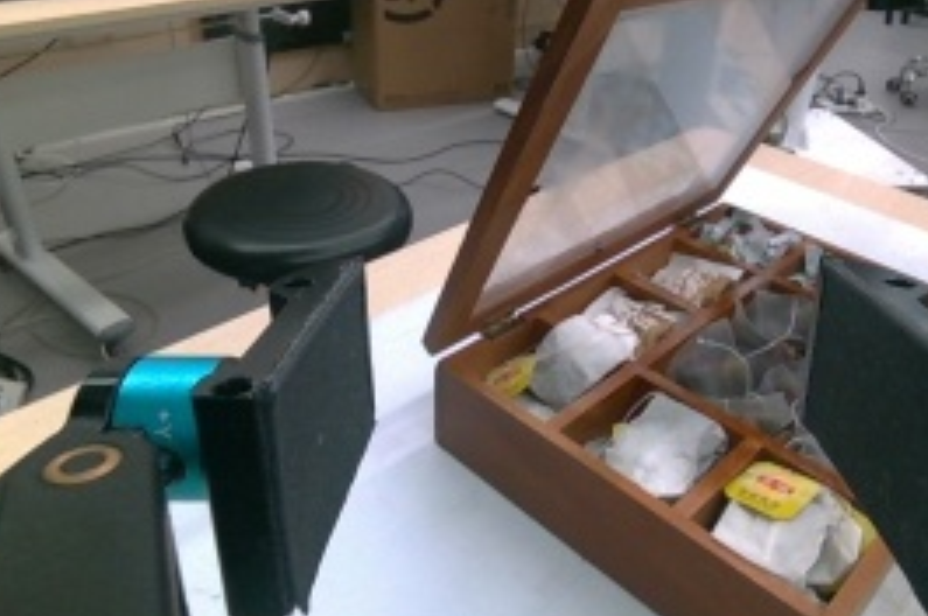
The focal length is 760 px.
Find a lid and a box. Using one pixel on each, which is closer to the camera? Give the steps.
Lid: at (705, 22), depth ≈ 30.0 cm
Box: at (435, 26), depth ≈ 253.9 cm
Comparison: 30.0 < 253.9
Closer to the camera: lid
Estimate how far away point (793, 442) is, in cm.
33.1
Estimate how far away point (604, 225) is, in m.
0.387
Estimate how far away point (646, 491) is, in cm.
28.6
